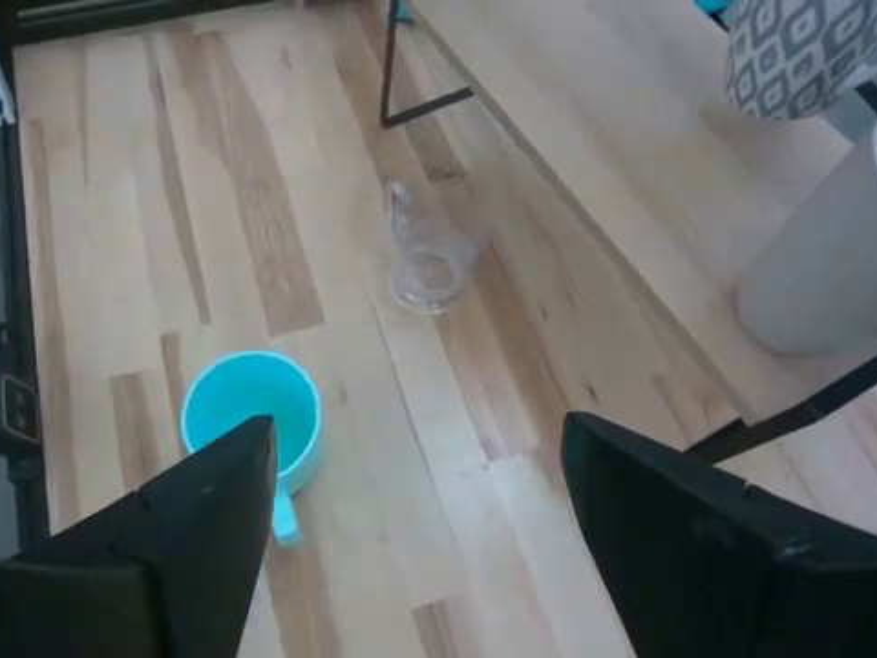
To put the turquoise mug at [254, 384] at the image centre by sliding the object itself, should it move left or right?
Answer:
right
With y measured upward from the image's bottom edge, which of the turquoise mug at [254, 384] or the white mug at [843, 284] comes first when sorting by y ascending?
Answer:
the turquoise mug
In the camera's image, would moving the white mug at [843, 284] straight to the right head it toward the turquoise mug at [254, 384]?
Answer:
no
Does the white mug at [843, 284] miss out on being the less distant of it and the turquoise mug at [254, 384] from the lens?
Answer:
no
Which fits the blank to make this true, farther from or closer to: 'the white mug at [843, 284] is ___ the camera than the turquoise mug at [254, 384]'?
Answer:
closer to
